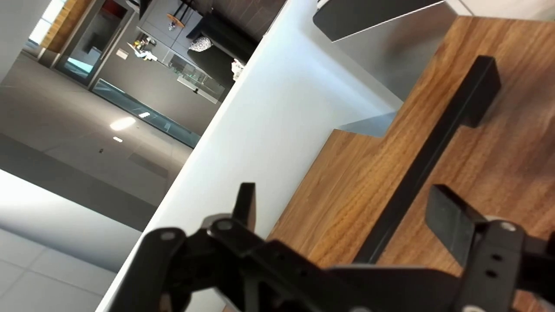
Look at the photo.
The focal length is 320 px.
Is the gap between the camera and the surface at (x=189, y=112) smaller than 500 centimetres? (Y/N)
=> N
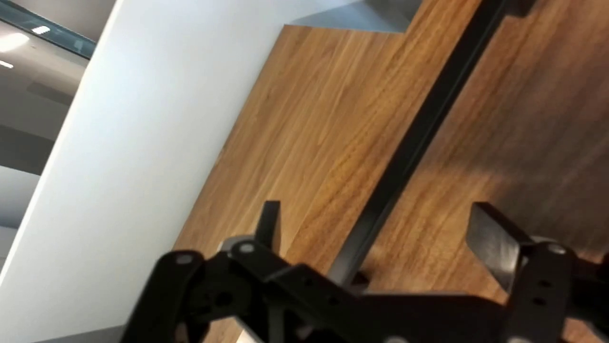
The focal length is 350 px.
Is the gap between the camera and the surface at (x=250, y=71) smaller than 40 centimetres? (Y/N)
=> N
